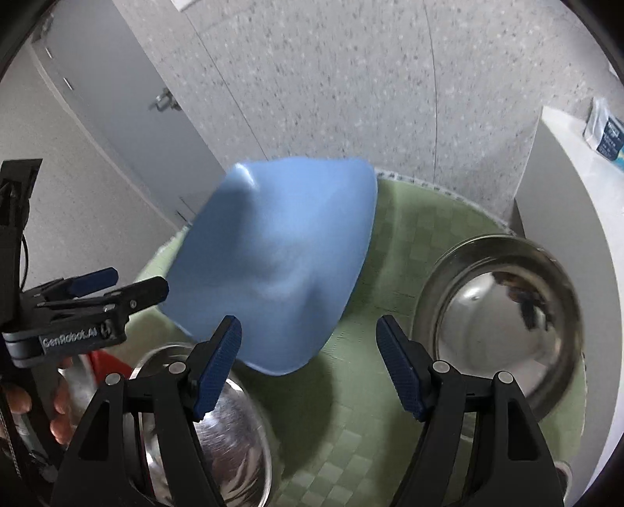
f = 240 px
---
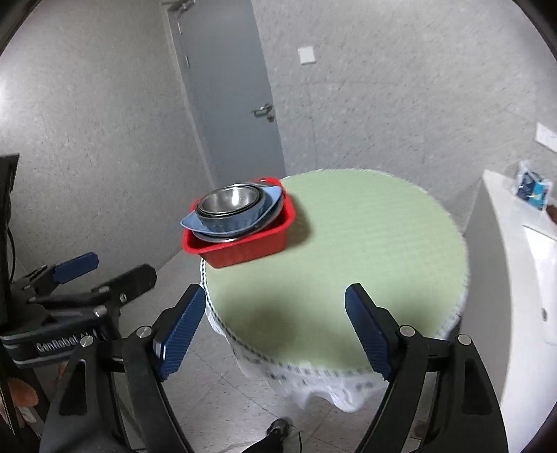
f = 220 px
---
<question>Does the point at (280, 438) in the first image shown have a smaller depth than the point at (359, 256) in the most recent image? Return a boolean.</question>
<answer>True</answer>
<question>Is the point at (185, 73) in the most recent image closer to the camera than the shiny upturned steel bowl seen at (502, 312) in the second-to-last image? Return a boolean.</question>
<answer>False</answer>
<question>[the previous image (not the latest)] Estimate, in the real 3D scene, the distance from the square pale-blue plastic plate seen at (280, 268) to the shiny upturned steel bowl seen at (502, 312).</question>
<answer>About 19.2 centimeters.</answer>
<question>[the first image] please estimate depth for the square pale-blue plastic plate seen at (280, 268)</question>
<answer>About 21.4 centimeters.</answer>
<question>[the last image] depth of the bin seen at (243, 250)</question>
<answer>About 38.8 centimeters.</answer>
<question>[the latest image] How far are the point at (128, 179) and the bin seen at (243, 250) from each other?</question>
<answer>About 154.5 centimeters.</answer>
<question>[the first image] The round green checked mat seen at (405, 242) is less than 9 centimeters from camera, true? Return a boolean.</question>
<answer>False</answer>
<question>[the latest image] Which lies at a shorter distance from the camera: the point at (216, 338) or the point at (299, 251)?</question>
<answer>The point at (299, 251).</answer>
